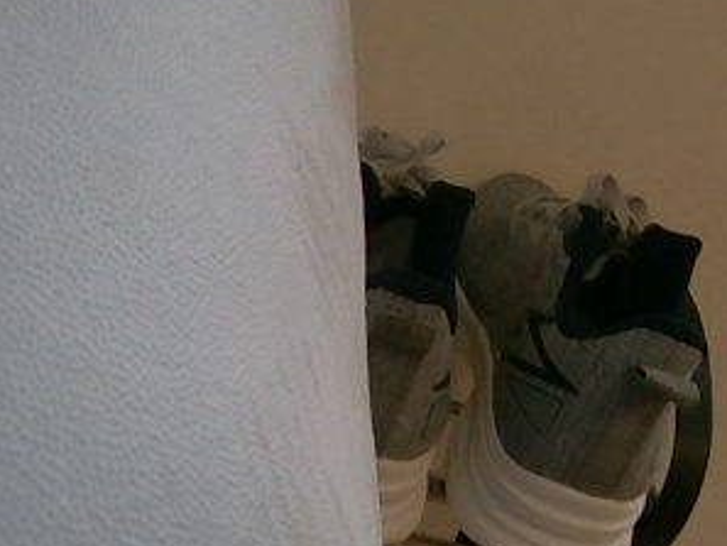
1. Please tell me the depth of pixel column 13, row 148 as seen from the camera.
2.5 inches.
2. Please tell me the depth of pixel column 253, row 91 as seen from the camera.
3.2 inches.
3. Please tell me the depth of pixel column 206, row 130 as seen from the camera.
2.9 inches.
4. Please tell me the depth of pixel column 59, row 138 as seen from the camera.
2.6 inches.
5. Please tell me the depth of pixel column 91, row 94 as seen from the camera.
2.7 inches.
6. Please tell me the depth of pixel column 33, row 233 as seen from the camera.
2.5 inches.
